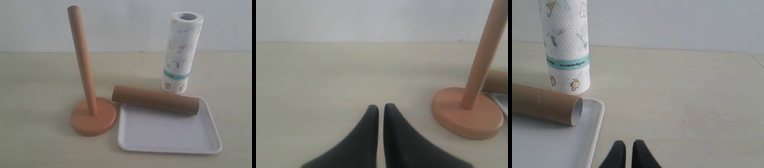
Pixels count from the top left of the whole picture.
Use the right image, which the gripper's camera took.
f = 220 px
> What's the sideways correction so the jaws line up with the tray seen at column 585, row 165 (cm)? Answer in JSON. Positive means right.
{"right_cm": -6}
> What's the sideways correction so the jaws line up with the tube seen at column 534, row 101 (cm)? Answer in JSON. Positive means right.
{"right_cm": -15}
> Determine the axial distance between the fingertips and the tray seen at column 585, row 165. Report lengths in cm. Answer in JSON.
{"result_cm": 16}
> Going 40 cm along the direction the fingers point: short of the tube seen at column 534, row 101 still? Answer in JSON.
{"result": false}
